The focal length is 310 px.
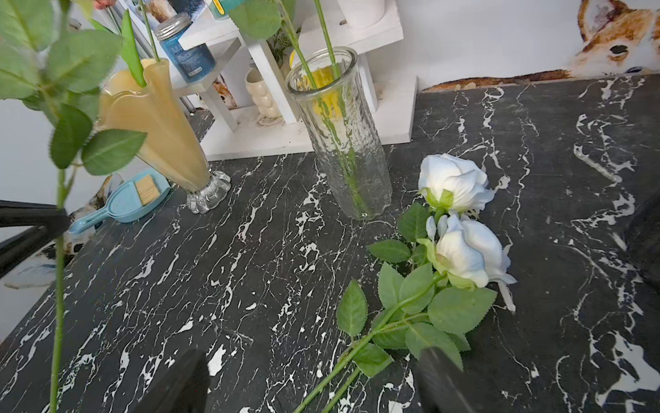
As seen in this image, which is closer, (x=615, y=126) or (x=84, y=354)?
(x=615, y=126)

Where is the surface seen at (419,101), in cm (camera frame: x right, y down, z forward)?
(15.3, -17.2, 53.6)

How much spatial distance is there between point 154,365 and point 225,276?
134mm

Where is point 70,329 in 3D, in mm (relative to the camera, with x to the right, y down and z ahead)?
(-431, 189, 497)

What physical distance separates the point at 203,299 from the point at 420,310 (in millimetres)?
301

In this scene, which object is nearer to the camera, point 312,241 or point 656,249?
point 656,249

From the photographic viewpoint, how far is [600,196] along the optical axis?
34.3 cm

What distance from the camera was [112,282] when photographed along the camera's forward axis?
1.744ft

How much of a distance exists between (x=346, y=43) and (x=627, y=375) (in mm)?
407

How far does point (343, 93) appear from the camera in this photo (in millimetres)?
293

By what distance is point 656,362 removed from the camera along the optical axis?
0.26 metres

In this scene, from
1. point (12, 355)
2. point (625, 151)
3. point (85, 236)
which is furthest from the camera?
point (85, 236)

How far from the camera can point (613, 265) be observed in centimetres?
30.3

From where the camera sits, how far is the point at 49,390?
438 mm

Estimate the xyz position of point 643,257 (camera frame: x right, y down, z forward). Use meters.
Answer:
(0.260, 0.039, 0.274)

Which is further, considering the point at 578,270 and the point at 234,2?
the point at 234,2

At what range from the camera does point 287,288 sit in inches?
15.92

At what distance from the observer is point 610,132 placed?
0.38m

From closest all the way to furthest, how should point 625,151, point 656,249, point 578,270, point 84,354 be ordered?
point 656,249 → point 578,270 → point 625,151 → point 84,354

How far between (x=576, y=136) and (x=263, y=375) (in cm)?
46.1

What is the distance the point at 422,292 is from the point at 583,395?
133 mm

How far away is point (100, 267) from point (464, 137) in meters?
0.67

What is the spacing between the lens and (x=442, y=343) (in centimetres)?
28.8
